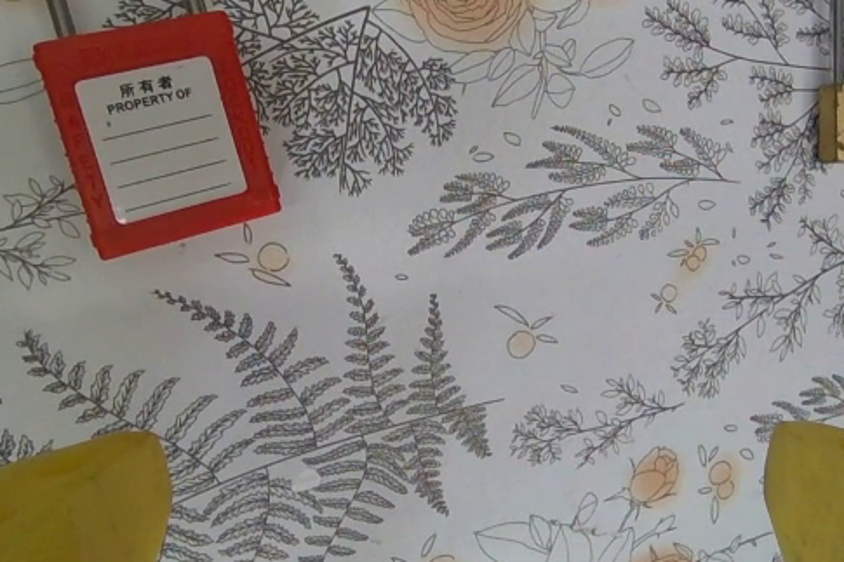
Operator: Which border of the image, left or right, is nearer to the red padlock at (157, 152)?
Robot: left
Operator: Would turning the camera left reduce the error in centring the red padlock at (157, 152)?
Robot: yes
